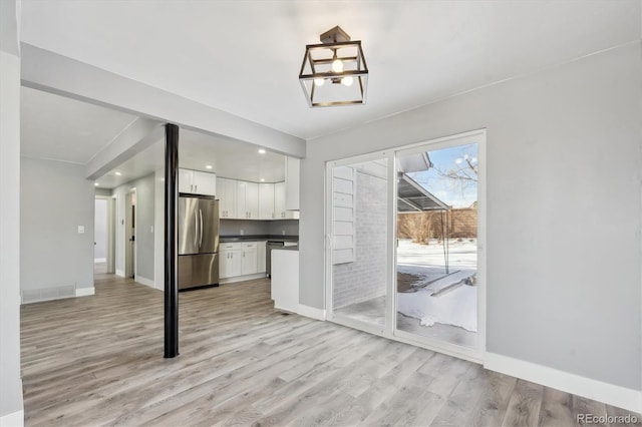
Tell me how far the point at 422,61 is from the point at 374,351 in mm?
2622

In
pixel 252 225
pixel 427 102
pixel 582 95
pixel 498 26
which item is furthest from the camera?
pixel 252 225

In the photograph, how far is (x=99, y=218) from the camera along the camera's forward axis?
11.4 meters

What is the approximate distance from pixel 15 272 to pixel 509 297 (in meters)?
3.48

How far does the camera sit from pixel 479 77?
99.3 inches

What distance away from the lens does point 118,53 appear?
2.20 meters

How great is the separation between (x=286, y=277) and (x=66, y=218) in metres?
4.27

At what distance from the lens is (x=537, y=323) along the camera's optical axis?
2.38 metres

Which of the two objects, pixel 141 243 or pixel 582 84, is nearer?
pixel 582 84

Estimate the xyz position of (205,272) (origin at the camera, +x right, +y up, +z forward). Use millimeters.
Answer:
(-2370, -1200, 6207)

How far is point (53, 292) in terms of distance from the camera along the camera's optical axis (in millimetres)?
5227

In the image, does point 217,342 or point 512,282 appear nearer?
point 512,282

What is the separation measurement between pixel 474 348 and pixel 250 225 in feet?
21.1

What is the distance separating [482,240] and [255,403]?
226 cm

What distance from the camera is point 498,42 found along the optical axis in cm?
205

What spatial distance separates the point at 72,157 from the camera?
517 cm

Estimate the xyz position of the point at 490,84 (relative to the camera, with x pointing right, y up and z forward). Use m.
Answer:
(1.47, 1.12, 2.63)

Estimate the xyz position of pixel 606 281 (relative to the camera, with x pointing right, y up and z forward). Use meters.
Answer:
(1.97, -0.47, 2.10)

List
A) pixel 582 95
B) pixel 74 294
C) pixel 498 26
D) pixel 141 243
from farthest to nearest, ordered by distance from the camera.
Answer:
pixel 141 243 > pixel 74 294 > pixel 582 95 > pixel 498 26

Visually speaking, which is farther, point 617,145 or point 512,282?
point 512,282

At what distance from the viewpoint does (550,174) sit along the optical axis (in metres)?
2.35

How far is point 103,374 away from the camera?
2.52m

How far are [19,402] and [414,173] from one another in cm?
352
